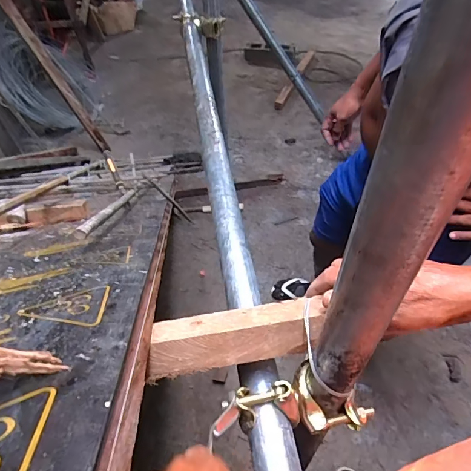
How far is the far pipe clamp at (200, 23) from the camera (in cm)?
108.8
